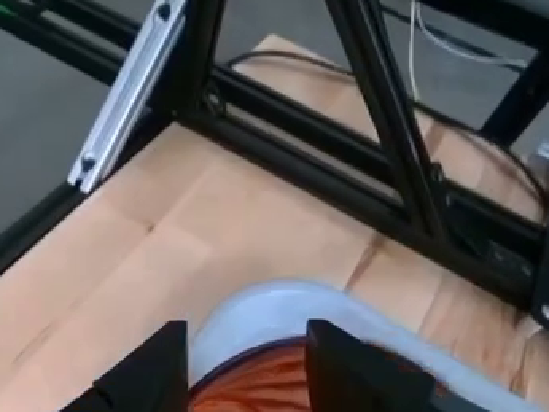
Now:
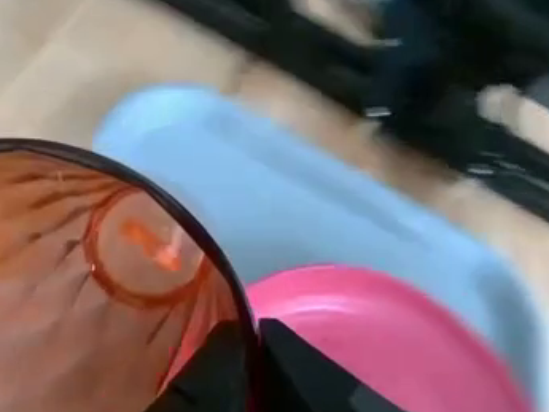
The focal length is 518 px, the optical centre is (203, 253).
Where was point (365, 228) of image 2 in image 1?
out of view
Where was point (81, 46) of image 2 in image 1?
[194, 229]
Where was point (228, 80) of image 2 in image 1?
[353, 267]
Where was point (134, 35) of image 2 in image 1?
[252, 215]
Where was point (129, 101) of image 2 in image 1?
[232, 302]
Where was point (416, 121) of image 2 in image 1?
out of view
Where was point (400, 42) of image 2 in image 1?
out of view
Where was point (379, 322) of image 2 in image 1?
out of view
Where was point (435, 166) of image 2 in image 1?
out of view
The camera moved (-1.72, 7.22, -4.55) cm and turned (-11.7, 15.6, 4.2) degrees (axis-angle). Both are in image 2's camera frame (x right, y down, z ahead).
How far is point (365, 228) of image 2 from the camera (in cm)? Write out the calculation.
In image 1: out of view, so can't triangulate
Estimated depth ≈ 39.0 cm
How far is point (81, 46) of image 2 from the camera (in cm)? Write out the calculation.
In image 1: (194, 229)
Lens distortion: small
Without the rotation = (194, 229) rotated by (11.7, -15.6, -4.2) degrees = (40, 123)
Disparity in y = 123 − 46 = 77 px
Pixels from centre = 123 − 253 = -130 px
Depth = (focal length × move down − pixels from centre × move ahead) / disparity = (518 × 7.22 − (-130) × (-4.55)) / 77 = (3739.96 − 591.5) / 77 = 3148.46 / 77 = 40.9 cm
